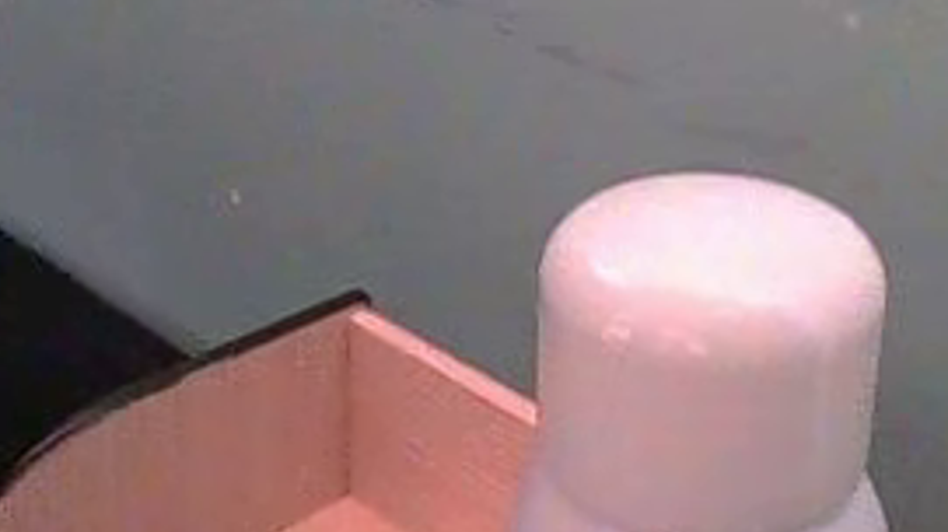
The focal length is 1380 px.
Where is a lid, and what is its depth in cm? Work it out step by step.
Pixel: (711, 306)
Opposite edges: (538, 357), (874, 363)
Size in pixels = sqrt((874 - 538)**2 + (363 - 357)**2) = 336 px
Physical size ~ 3.1 cm
Depth = focal length * physical size / size in pixels = 1380 * 3.1 / 336 = 12.7 cm
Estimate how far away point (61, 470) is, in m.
0.274
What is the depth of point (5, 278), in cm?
59.2
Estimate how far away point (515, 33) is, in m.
0.387
